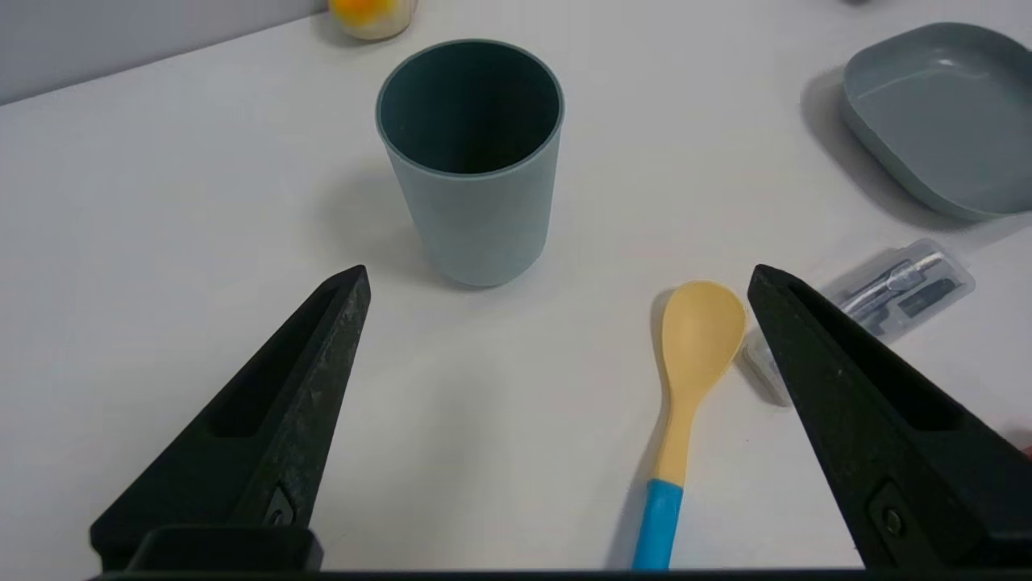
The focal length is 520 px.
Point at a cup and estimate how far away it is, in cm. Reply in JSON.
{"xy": [471, 98], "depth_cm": 23.5}
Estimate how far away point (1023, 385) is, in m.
0.257
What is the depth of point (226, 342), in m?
0.272
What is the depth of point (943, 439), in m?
0.074
